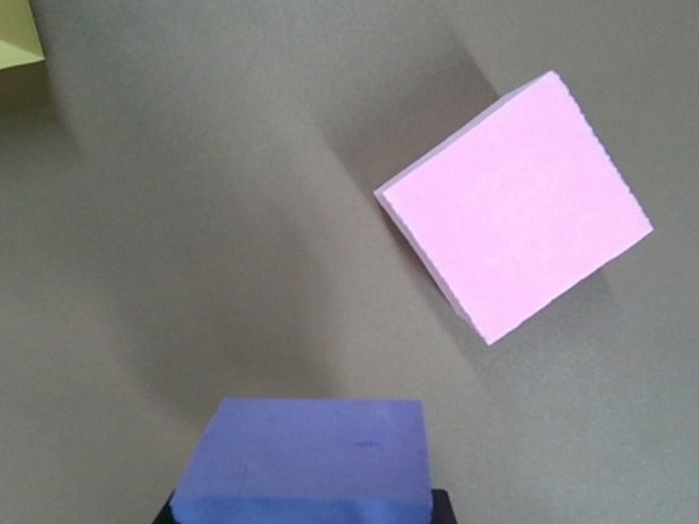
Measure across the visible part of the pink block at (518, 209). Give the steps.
Physical span ≈ 6.0 cm
Opposite edges: (462, 129), (572, 285)
Span in pixels = √((572 − 462)² + (285 − 129)²) = 191 px
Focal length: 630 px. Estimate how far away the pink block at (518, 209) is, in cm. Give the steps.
Distance from the camera = focal length × physical span ÷ span in pixels = 630 × 6.0 ÷ 191 = 19.8 cm
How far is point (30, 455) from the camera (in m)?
0.270
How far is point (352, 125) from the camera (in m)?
0.246
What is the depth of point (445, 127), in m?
0.246
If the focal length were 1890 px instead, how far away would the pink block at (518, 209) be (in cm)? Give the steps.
Distance from the camera = focal length × physical span ÷ span in pixels = 1890 × 6.0 ÷ 191 = 59.4 cm
